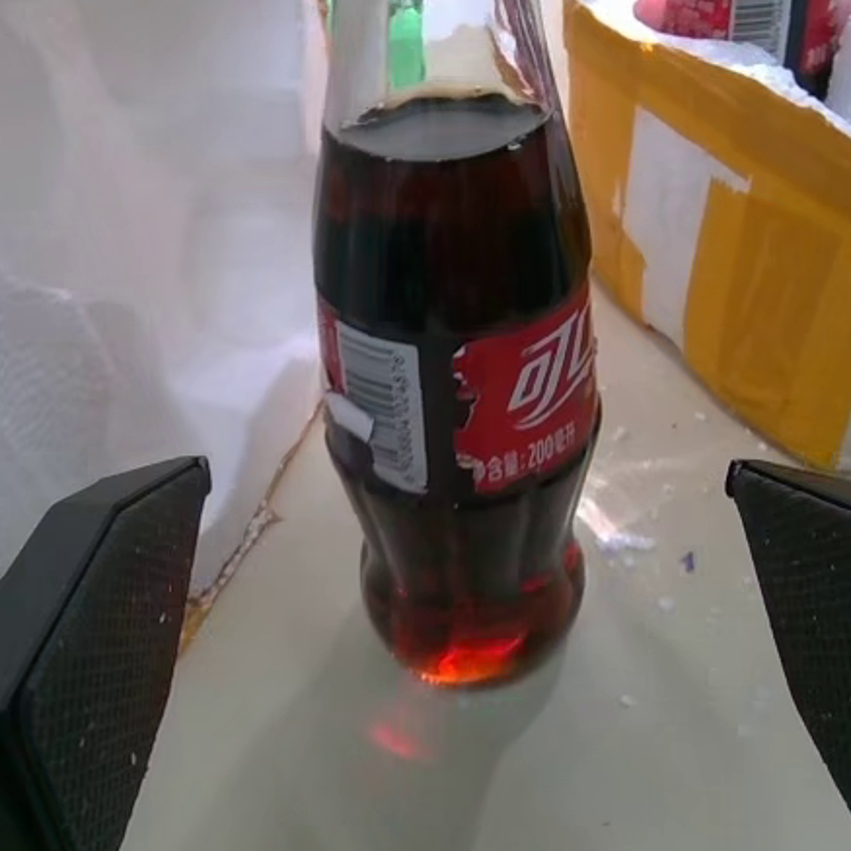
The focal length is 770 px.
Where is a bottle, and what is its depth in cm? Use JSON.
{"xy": [448, 230], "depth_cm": 11.9}
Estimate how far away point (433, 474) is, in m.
0.14
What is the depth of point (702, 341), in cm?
24.8
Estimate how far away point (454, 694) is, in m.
0.20
